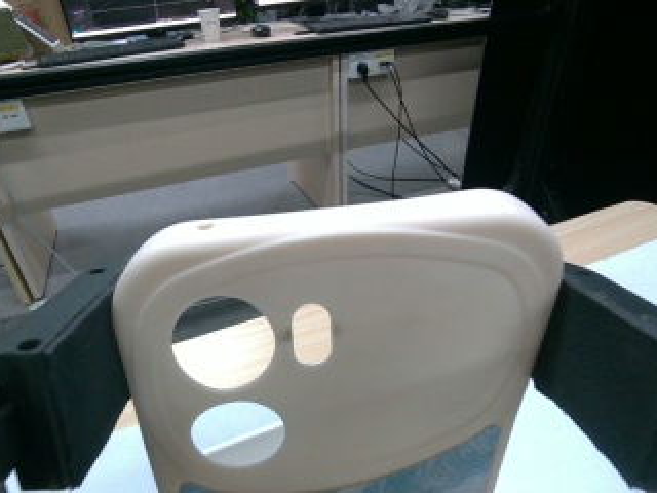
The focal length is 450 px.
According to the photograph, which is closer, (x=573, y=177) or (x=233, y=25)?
(x=573, y=177)

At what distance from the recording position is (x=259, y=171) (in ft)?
7.915

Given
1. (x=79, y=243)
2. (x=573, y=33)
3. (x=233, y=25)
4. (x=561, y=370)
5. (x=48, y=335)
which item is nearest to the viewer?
(x=48, y=335)

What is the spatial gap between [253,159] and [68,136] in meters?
0.604

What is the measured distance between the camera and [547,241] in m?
0.082

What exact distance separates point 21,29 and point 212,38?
23.09 inches

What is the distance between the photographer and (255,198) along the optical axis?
214.8 centimetres

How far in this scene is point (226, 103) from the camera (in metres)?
1.464

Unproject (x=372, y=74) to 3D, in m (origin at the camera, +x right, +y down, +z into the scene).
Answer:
(0.150, -0.597, 1.564)

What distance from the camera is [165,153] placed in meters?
1.466

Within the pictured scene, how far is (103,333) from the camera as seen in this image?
74 mm

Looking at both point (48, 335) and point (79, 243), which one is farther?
point (79, 243)

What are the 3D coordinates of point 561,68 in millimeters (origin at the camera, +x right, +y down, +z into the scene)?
(626, -481, 1248)

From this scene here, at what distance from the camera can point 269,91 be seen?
149.8 centimetres

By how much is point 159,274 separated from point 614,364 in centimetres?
7.7

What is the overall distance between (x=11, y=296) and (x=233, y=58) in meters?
1.278

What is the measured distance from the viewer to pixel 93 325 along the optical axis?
0.232 feet

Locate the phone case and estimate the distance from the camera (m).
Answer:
[343,348], 0.083 m
